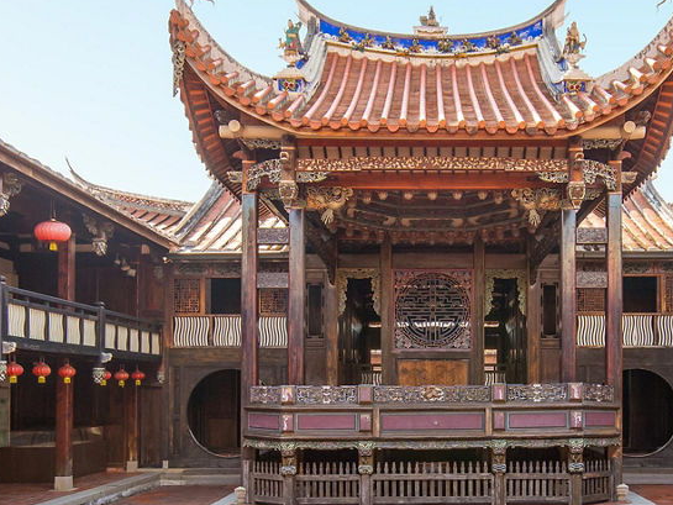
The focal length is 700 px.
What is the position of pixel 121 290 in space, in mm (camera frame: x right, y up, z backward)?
(-4927, -1010, -17584)

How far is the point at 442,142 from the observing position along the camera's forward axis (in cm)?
1059

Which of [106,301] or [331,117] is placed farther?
[106,301]

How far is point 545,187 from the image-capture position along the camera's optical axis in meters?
11.0

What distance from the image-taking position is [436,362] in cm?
1343

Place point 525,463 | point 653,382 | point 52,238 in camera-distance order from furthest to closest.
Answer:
point 653,382
point 52,238
point 525,463

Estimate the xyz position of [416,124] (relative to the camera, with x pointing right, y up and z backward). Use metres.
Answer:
(1.21, 1.80, -10.27)

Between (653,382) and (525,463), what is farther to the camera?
(653,382)

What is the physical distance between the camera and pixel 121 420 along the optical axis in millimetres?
17048

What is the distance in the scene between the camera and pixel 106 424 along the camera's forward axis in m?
17.1

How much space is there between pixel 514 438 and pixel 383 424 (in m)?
1.97

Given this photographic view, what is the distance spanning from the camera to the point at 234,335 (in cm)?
1669

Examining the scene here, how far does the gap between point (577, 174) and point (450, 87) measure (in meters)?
3.57

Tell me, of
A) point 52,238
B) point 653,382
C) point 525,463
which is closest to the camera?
point 525,463

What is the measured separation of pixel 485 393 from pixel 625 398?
7987 millimetres

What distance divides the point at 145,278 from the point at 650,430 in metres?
12.8

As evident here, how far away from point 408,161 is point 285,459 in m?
4.83

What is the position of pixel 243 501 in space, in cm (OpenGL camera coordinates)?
(-142, -397, -1105)

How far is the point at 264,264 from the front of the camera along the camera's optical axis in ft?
54.0

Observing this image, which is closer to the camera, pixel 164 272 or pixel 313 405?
pixel 313 405

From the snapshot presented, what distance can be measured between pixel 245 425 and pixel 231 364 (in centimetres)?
549

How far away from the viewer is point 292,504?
10.3m

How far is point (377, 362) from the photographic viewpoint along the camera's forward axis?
16.1 metres
